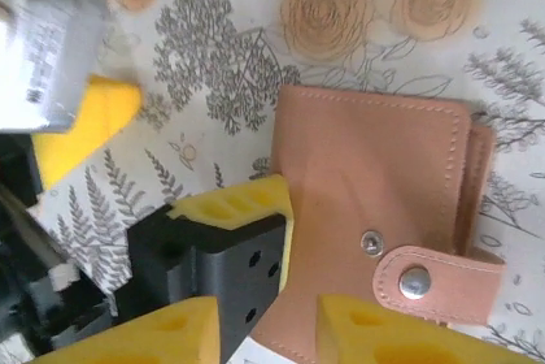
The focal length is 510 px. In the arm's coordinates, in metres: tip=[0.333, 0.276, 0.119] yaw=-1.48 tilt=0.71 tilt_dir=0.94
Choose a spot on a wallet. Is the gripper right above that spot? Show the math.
Wallet: pixel (369, 167)
Going straight down, the gripper lands at: (414, 232)
Offset right in the image: about -0.016 m
Offset up in the image: about 0.022 m
Image right, in the arm's axes = (cos(yaw), sin(yaw)) = (cos(-1.48), sin(-1.48)) = (0.091, -0.996)
Image up, in the arm's axes = (-sin(yaw), cos(yaw)) = (0.996, 0.091)
Move = offset right * image right + offset up * image up = -0.016 * (0.091, -0.996) + 0.022 * (0.996, 0.091) = (0.020, 0.018) m
Goal = tip + move = (0.333, 0.276) + (0.020, 0.018) = (0.353, 0.294) m
Length of the move = sqrt(0.020^2 + 0.018^2) = 0.027 m
Lined up (within 0.02 m)? 0.027 >= 0.02, so no
